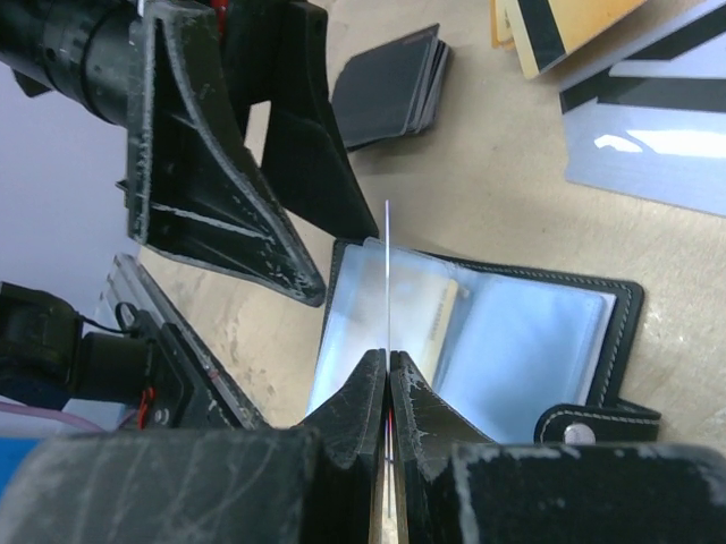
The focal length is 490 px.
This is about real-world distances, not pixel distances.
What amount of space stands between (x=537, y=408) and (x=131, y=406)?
424 mm

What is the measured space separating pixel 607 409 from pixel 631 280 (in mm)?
48

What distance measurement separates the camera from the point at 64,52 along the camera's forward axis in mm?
221

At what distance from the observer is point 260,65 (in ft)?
0.762

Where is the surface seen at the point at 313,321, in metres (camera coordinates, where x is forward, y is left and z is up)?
(0.324, 0.031, -0.032)

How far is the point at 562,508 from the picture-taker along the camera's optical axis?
0.097ft

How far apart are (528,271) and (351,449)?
15.4cm

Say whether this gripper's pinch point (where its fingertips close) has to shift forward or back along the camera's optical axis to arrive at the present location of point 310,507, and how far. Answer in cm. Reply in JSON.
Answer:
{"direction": "back", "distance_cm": 11.4}

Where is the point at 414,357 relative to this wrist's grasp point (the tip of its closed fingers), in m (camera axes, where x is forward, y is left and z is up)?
(0.081, -0.016, -0.012)

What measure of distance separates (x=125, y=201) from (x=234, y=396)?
1.494 feet

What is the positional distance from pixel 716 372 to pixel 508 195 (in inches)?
4.51

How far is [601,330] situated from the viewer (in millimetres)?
173

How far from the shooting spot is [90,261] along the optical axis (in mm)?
716

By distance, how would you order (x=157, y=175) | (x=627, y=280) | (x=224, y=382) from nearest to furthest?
(x=627, y=280)
(x=157, y=175)
(x=224, y=382)

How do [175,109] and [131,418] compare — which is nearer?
[175,109]

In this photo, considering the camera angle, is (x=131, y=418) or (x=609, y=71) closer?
(x=609, y=71)

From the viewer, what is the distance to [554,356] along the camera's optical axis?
18.4cm

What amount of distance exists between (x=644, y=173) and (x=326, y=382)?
17.8 centimetres

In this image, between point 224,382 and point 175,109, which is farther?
point 224,382

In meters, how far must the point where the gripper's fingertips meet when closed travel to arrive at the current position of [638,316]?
0.092

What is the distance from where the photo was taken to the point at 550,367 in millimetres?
184

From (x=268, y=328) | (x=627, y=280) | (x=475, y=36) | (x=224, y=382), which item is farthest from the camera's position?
(x=224, y=382)

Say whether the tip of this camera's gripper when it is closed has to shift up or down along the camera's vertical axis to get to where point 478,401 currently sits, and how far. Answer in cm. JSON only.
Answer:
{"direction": "down", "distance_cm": 2.6}

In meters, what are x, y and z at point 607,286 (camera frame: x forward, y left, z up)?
(0.177, -0.091, -0.005)

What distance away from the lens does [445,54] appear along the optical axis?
276 millimetres

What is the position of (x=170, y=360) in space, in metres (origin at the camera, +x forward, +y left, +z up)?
(0.461, 0.175, -0.082)

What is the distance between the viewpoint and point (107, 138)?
0.681 meters
